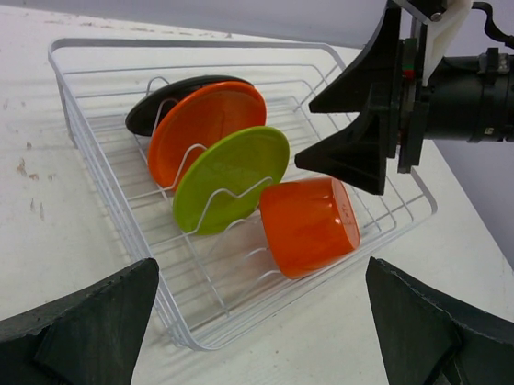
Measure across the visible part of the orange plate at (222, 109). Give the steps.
True size ≈ 13.5 cm
Opposite edges: (148, 165), (255, 89)
Size in the image = √((255 - 148)² + (165 - 89)²) = 131 px
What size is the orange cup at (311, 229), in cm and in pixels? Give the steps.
True size ≈ 9.3 cm
Opposite edges: (297, 181), (322, 266)
Size in the image = √((322 - 297)² + (266 - 181)²) = 89 px
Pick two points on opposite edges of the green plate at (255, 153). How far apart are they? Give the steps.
True size ≈ 14.3 cm
Opposite edges: (181, 229), (278, 131)
Size in the image = √((278 - 181)² + (229 - 131)²) = 138 px
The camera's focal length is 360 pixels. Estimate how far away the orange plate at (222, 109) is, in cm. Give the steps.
Depth = focal length · true size / size in the image = 360 · 13.5 / 131 = 37.1 cm
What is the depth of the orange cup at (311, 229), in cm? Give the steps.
Depth = focal length · true size / size in the image = 360 · 9.3 / 89 = 37.6 cm
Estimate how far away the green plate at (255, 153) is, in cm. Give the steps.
Depth = focal length · true size / size in the image = 360 · 14.3 / 138 = 37.3 cm
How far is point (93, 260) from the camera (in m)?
0.355
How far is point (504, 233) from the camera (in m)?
0.809
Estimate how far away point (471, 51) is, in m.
0.784
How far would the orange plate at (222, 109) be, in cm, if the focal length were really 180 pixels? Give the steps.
Depth = focal length · true size / size in the image = 180 · 13.5 / 131 = 18.5 cm
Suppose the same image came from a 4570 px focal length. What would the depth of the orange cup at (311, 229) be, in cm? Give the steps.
Depth = focal length · true size / size in the image = 4570 · 9.3 / 89 = 477.5 cm
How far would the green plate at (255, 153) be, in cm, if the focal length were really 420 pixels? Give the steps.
Depth = focal length · true size / size in the image = 420 · 14.3 / 138 = 43.5 cm
